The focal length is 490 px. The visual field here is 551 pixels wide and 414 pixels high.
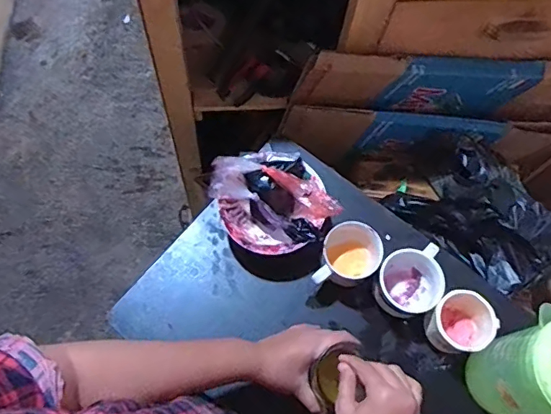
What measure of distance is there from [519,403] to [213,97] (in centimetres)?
64.5

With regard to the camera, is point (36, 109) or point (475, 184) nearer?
point (475, 184)

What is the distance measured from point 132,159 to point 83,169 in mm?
168

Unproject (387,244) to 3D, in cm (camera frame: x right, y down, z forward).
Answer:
(17.2, 5.7, 75.7)

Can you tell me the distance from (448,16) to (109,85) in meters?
1.380

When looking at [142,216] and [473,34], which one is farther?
[142,216]

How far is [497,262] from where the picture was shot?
2.620 ft

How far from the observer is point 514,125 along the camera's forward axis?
0.895 m

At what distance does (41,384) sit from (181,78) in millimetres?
528

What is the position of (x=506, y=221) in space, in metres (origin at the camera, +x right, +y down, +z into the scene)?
(0.356, 0.021, 0.764)

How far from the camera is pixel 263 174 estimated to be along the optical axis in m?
0.715

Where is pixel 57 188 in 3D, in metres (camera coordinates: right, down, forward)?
(-0.724, -0.061, 1.627)

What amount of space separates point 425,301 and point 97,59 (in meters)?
1.553

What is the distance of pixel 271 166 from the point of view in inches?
28.15

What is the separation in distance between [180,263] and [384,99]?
424mm

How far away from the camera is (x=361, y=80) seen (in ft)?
2.505

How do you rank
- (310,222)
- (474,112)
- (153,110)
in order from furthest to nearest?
(153,110) → (474,112) → (310,222)

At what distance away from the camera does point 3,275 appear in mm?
1522

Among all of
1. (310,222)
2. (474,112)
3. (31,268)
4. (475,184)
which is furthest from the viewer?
(31,268)

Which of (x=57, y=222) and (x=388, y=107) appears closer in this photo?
(x=388, y=107)

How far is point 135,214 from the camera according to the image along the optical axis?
1.584 meters

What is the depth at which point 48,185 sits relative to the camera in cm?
162.7

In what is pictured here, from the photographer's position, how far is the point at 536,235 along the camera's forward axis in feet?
2.459
